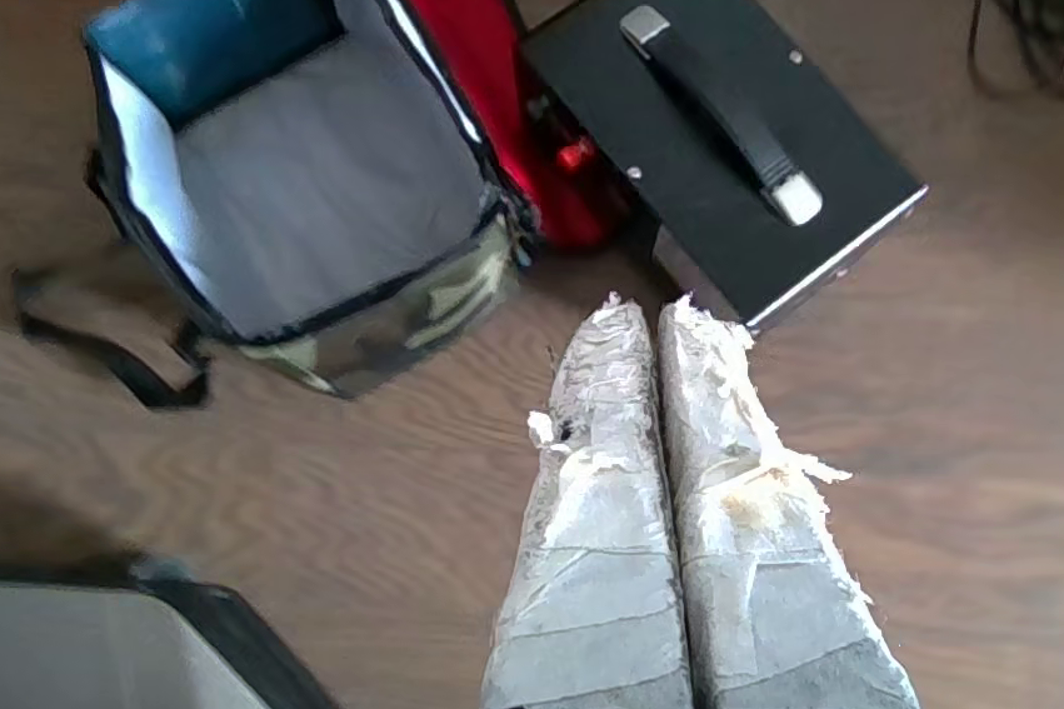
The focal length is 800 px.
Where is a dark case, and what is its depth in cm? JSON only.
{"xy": [743, 155], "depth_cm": 54.9}
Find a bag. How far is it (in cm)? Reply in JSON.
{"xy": [309, 193], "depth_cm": 70.9}
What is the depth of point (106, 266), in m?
0.700
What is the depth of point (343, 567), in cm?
65.1
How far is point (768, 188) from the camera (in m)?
0.545
